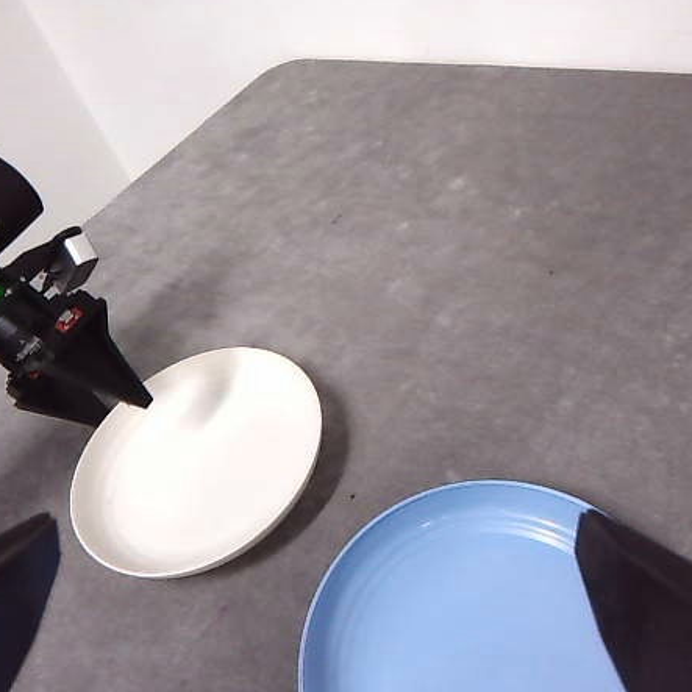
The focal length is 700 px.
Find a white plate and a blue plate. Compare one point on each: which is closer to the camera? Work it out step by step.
White plate: pixel (185, 480), depth ≈ 52.4 cm
Blue plate: pixel (452, 631), depth ≈ 38.7 cm
Comparison: 38.7 < 52.4
Closer to the camera: blue plate
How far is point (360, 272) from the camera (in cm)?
62.3
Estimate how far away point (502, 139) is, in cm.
68.2
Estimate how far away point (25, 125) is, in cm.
137.0
